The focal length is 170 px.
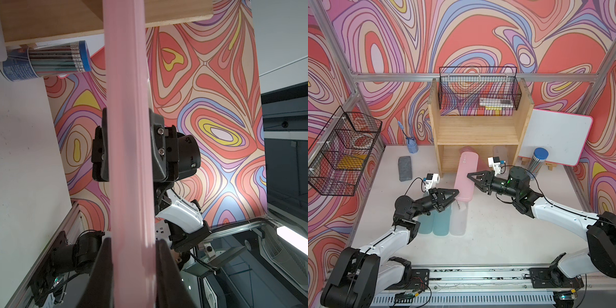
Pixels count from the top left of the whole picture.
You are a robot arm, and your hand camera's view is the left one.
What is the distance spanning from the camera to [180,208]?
364mm

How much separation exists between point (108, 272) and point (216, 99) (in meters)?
0.842

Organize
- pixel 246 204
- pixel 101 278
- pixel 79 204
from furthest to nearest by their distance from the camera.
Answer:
pixel 246 204
pixel 79 204
pixel 101 278

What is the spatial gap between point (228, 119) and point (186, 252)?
58.9 centimetres

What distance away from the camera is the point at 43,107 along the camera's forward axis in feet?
1.854

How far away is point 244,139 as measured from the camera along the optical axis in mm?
853

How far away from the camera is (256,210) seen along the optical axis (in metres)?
0.925

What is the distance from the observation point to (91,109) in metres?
0.716

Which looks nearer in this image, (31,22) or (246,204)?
(31,22)

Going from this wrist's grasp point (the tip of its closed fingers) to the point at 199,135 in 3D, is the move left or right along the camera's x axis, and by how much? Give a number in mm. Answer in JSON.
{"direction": "right", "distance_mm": 213}

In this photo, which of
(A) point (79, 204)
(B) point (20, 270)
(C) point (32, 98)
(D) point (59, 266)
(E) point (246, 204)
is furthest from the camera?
(E) point (246, 204)

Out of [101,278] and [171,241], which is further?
[171,241]

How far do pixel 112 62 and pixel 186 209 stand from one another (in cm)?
36.0

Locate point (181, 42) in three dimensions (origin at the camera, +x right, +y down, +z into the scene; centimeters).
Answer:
(11.7, -45.4, 74.9)

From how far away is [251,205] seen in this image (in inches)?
36.07

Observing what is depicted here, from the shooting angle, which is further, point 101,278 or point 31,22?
point 31,22

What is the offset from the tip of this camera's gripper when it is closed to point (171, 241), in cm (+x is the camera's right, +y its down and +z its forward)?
(5.0, 16.5, 36.0)

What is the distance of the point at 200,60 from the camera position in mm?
772

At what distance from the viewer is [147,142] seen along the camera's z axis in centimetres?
7.3

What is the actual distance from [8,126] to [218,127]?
779 millimetres

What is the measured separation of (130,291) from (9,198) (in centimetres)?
40.5

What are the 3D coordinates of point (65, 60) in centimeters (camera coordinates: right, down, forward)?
(-21.4, -21.2, 39.7)

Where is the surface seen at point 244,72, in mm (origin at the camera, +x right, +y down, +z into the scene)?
(413, -348, 812)

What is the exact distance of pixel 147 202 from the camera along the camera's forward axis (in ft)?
0.232

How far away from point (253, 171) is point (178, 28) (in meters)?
0.716

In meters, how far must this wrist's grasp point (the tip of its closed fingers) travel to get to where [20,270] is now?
0.405

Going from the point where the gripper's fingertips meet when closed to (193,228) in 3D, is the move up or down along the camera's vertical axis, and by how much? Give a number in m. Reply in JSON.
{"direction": "down", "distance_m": 0.122}
